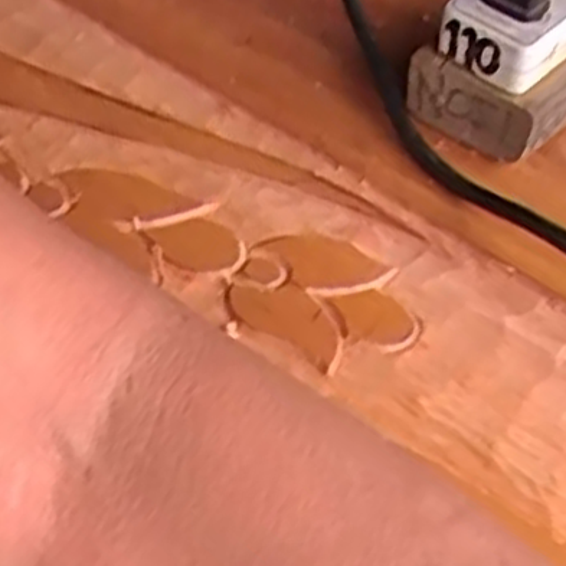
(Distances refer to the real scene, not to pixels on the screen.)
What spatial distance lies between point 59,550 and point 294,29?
29.2 cm

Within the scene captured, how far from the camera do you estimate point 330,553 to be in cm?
20.8

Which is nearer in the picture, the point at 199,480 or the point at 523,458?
the point at 199,480

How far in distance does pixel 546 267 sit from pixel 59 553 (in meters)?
0.207

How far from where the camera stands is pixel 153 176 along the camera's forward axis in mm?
397

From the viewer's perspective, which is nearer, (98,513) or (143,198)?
(98,513)

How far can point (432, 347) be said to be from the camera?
0.336 meters

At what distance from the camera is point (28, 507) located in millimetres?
227

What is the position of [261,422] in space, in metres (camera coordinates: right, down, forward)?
(-0.005, 0.032, 0.222)

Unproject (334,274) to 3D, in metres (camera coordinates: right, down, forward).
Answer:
(0.019, -0.003, 0.356)

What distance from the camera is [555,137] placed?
0.401 meters

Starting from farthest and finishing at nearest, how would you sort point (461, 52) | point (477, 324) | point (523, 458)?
point (461, 52) > point (477, 324) > point (523, 458)

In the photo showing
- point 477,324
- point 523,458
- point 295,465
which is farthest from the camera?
point 477,324

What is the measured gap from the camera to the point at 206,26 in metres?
0.454

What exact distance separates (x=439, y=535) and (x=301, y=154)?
219 mm

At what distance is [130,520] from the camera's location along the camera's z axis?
22.2cm

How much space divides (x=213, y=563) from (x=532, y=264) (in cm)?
19.4

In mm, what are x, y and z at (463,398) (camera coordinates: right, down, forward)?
(61, 39, 324)

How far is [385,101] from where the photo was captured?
413 millimetres

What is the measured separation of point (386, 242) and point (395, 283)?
0.019 meters

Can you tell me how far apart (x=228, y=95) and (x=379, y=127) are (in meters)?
0.066

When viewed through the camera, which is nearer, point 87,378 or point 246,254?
point 87,378

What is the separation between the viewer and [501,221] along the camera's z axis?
1.204 feet
